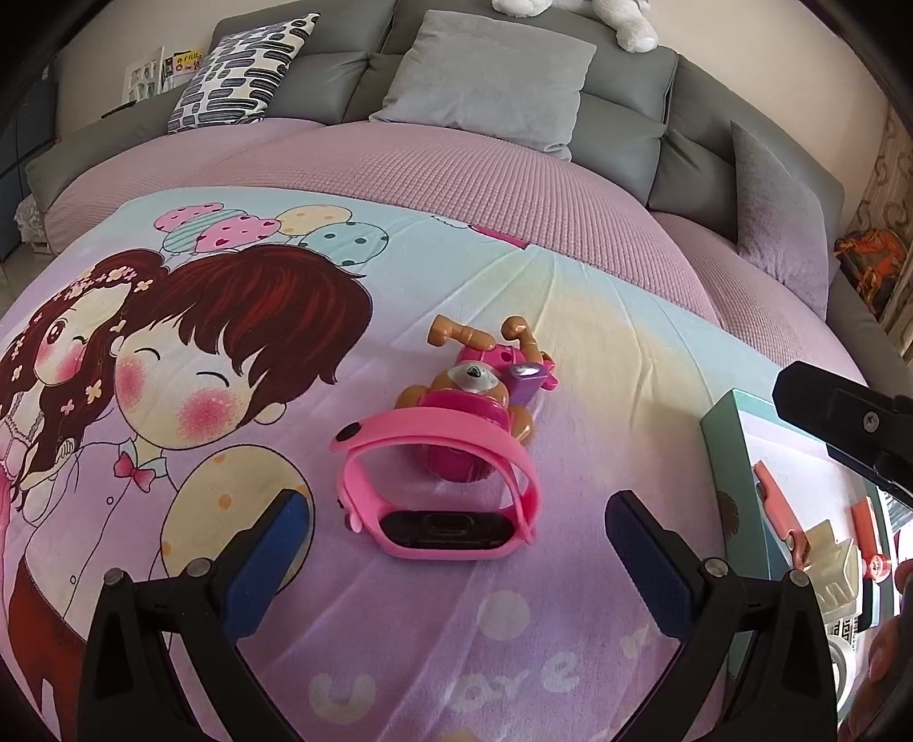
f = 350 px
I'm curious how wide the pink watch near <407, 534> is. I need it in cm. 5.8
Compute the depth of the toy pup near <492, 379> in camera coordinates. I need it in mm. 120
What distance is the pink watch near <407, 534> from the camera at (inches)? 4.1
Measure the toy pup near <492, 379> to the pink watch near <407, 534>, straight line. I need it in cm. 5.9
